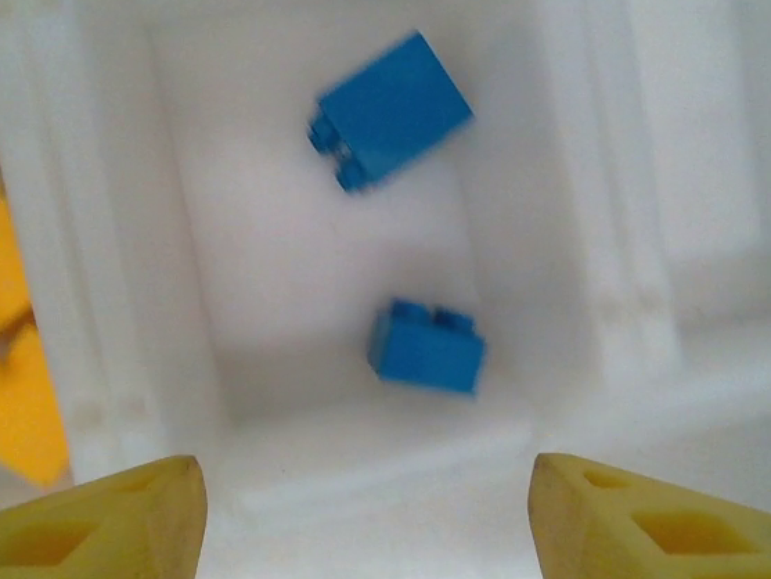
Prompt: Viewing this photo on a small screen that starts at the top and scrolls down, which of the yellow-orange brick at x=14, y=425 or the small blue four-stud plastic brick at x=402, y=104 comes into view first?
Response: The small blue four-stud plastic brick.

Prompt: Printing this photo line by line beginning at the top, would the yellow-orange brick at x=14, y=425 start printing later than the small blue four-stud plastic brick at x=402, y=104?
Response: Yes.

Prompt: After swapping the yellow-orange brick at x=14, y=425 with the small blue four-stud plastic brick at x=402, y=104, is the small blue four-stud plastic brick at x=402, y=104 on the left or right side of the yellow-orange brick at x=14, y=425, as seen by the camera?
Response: Left.

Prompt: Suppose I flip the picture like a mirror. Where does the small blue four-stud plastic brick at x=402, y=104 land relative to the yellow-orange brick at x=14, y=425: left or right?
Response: Left.

